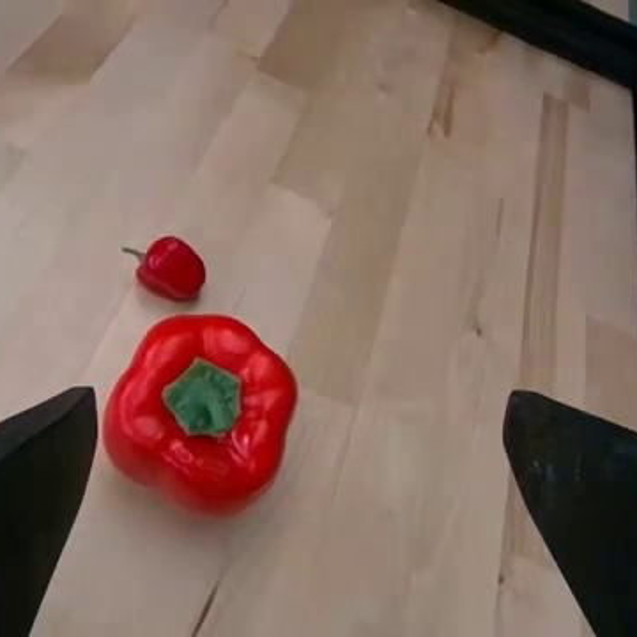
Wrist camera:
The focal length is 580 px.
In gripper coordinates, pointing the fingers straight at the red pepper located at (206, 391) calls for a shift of 22 mm to the left and 41 mm down.
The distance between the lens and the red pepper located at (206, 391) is 214 mm.
